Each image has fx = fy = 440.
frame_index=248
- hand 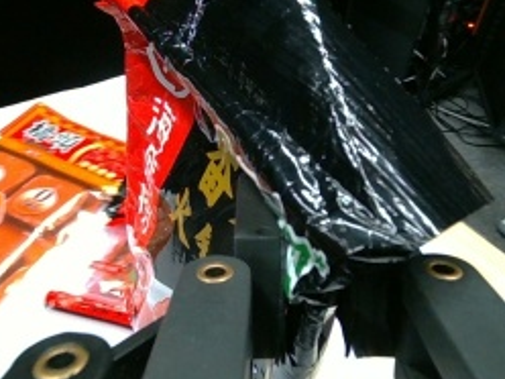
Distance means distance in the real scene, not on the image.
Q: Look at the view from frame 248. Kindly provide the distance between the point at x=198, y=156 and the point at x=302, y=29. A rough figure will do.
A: 2 inches
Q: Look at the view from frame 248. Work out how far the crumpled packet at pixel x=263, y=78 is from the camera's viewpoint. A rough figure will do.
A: It's about 3 inches away.
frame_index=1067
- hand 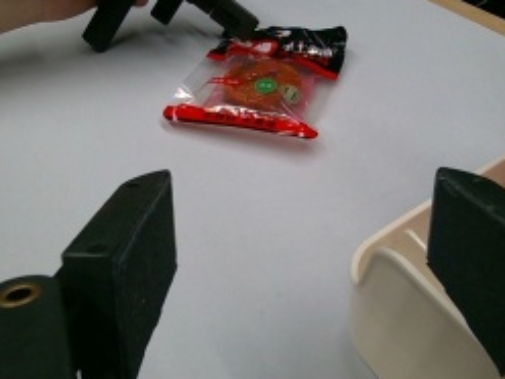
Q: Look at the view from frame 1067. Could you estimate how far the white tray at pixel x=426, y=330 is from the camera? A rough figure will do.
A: Somewhere near 6 inches.
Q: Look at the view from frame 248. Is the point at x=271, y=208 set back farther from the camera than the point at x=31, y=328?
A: no
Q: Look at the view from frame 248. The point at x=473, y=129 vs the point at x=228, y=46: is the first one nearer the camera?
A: no
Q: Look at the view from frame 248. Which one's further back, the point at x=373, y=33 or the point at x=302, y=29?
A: It's the point at x=373, y=33.
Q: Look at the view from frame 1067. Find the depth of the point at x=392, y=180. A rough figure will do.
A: The point at x=392, y=180 sits about 11 inches away.
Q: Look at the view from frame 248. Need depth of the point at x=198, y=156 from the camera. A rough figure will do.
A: Approximately 5 inches.
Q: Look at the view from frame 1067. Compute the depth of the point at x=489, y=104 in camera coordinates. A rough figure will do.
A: That's 14 inches.
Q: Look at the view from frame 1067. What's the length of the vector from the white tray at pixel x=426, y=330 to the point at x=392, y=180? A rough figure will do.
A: It's about 6 inches.
